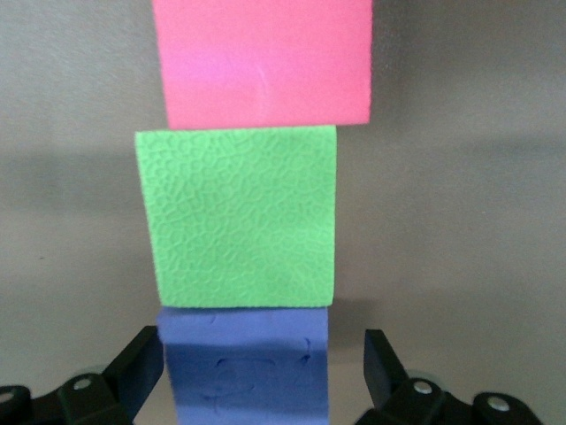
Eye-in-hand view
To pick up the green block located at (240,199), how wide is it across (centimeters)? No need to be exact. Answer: approximately 6 cm
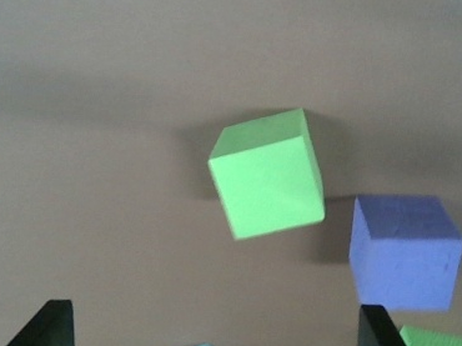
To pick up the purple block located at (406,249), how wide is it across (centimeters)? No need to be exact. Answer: approximately 8 cm
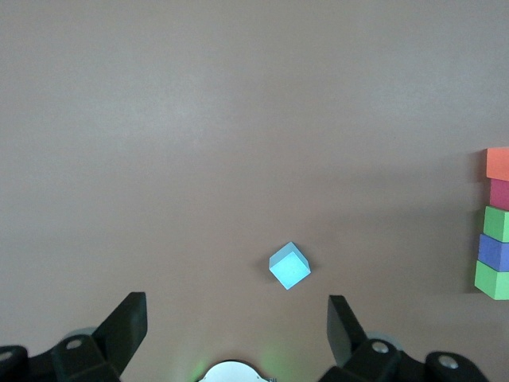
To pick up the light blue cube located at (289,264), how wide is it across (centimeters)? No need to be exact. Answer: approximately 7 cm
